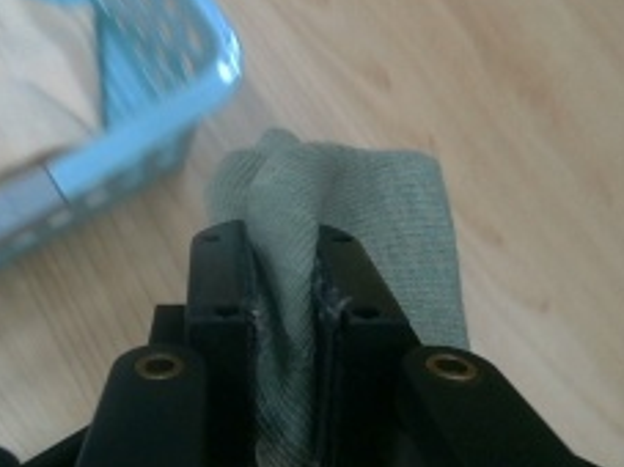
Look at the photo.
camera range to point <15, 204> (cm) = 14.3
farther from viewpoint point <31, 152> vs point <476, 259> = point <476, 259>
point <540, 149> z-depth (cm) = 29.3
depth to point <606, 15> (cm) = 32.4
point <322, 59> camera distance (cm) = 27.5
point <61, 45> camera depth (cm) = 23.4
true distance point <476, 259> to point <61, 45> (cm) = 19.6
